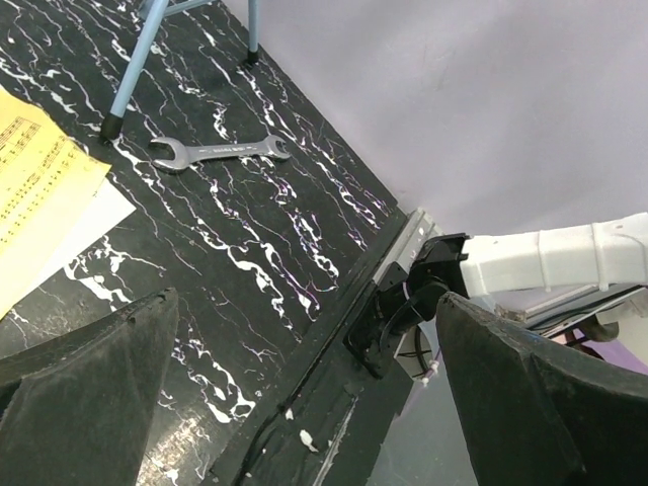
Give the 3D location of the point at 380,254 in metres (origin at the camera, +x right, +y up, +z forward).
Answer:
(0.088, -0.019, 0.694)

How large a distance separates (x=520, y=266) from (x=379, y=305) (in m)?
0.19

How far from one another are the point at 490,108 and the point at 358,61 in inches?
9.04

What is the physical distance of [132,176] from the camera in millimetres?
458

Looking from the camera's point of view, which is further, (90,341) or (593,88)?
(593,88)

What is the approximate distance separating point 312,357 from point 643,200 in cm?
57.2

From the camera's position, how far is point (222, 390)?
1.340 feet

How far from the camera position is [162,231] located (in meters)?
0.45

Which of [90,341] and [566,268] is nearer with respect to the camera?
[90,341]

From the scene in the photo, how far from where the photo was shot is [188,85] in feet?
1.94

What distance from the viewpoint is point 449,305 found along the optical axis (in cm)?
13.9

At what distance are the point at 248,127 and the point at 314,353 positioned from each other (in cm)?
33.6

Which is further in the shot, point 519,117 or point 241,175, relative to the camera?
point 519,117

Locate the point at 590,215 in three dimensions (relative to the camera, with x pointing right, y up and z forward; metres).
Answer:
(0.436, 0.045, 0.722)

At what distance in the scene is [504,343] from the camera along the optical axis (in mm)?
99

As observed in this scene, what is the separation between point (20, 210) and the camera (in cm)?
36.3

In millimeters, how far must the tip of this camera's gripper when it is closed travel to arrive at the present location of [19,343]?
286

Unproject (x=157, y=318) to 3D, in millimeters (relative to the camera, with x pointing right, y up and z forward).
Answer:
(-50, -23, 129)

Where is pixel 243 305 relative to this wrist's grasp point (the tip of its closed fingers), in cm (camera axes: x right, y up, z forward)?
(-8.1, -4.8, 32.3)

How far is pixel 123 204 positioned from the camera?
1.418 feet

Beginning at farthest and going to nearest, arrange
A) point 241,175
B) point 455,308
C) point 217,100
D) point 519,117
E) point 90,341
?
point 519,117 → point 217,100 → point 241,175 → point 455,308 → point 90,341

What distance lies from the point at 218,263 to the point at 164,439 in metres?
0.19

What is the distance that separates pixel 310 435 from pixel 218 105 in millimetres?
445

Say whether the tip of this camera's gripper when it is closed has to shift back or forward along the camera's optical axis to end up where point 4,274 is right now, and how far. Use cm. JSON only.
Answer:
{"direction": "forward", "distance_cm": 18.4}

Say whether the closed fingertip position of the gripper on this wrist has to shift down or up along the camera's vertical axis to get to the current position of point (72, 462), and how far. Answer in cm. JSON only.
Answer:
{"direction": "down", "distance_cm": 2.4}

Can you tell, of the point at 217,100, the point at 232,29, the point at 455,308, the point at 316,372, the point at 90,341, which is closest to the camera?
the point at 90,341

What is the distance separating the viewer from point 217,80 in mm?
637
